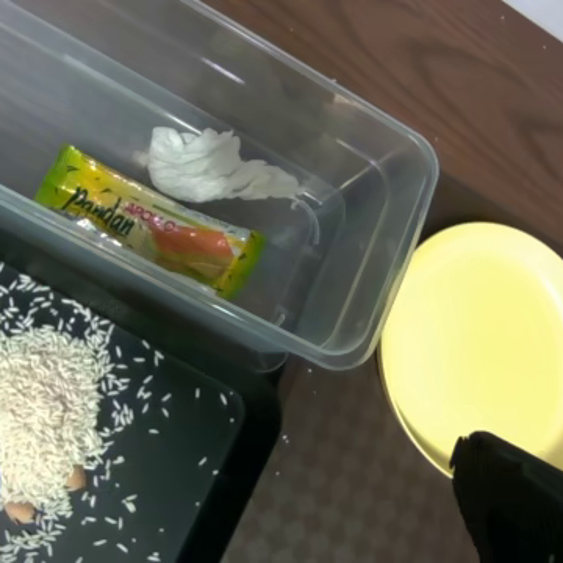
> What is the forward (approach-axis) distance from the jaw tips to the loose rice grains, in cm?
15.6 cm
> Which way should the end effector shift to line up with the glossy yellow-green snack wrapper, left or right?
left
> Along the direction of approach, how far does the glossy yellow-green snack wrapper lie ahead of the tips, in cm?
22.2 cm
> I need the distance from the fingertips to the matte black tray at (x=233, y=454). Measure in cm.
22.5 cm
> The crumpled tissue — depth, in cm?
30.0 cm
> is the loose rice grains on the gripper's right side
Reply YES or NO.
NO
